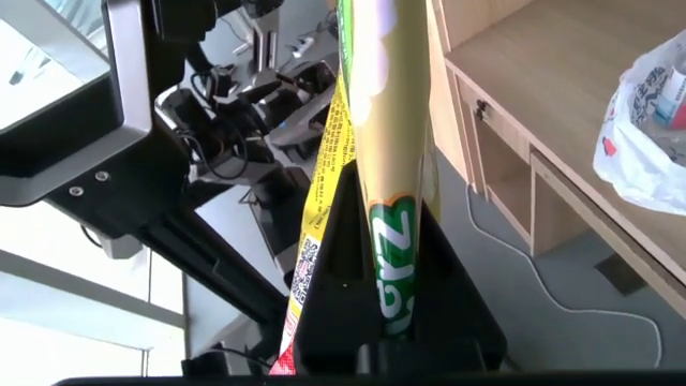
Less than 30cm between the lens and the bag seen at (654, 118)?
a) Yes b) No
b) No
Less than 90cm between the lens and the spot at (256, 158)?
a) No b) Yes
b) Yes
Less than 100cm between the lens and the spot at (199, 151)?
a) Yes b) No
a) Yes
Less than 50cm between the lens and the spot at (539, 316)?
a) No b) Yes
a) No
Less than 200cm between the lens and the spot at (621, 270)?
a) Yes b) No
a) Yes
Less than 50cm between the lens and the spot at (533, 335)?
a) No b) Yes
a) No
